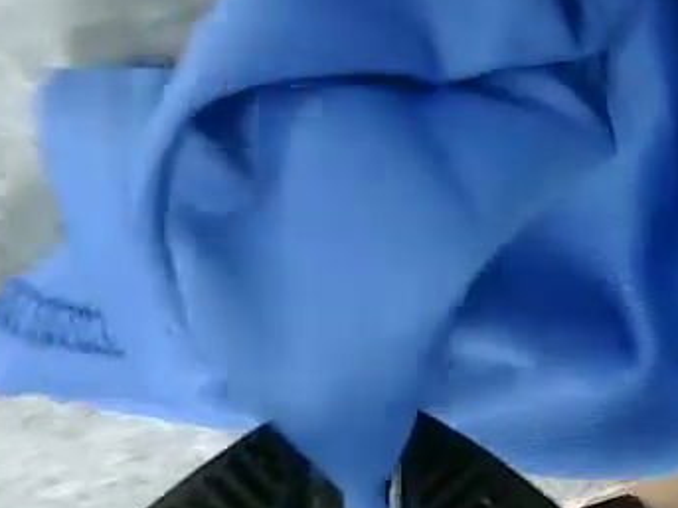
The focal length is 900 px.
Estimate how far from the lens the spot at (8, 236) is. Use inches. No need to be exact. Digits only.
6
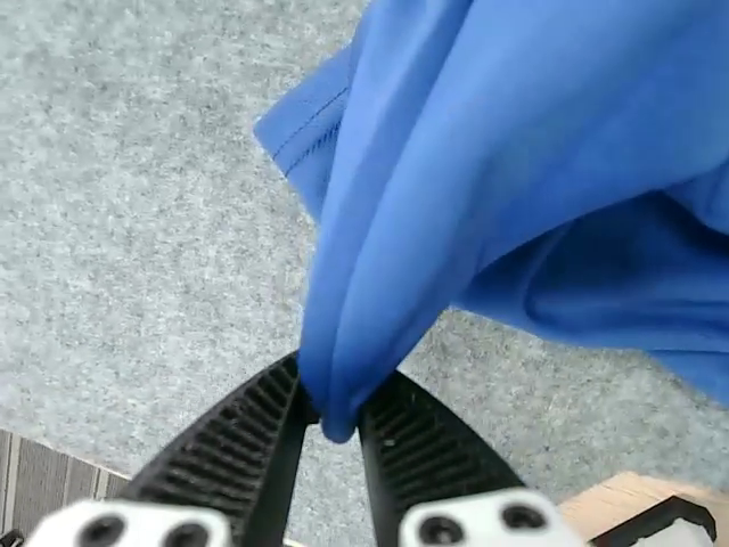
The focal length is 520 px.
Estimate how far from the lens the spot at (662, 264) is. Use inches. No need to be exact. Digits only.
6
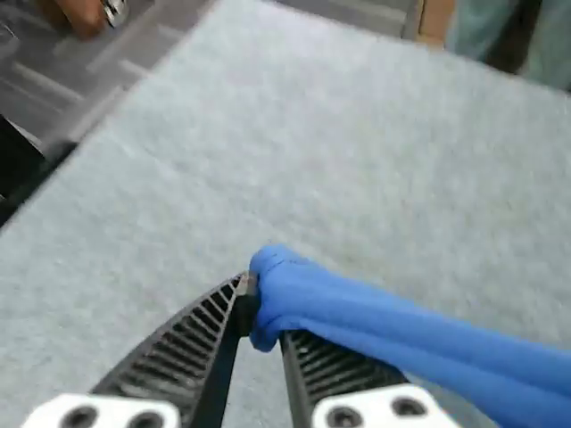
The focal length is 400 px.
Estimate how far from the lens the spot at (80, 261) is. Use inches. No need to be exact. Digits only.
17
